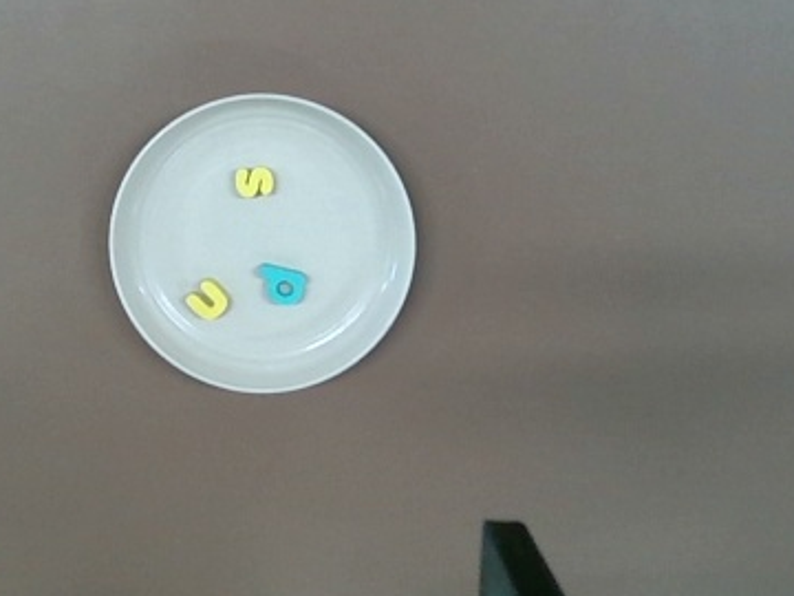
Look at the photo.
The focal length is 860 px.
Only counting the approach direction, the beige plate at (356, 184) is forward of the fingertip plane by 40.1 centimeters.
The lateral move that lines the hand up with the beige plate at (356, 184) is 5.5 centimeters to the right.
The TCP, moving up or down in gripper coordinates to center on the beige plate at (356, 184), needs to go 4.2 centimeters up.
